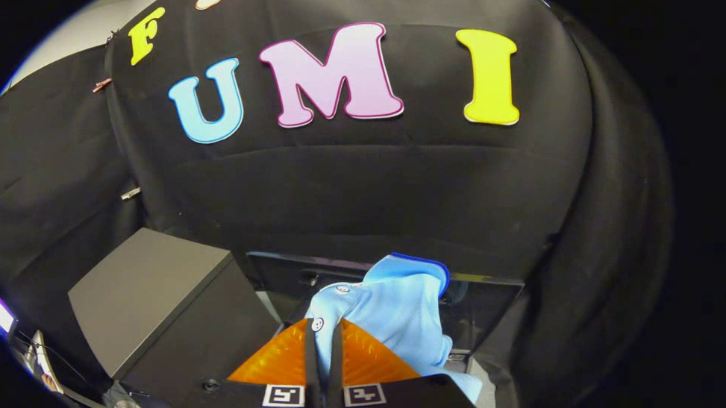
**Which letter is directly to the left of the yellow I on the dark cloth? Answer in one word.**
M

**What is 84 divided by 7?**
84 divided by 7 is 12.

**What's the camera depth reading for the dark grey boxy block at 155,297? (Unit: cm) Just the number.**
24.2

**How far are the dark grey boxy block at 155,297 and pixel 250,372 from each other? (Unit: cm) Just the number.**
32.9

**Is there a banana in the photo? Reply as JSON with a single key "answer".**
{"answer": "no"}

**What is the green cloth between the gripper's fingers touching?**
The cloth is light blue, not green.

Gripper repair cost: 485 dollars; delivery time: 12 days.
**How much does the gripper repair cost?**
The gripper repair costs 485 dollars.

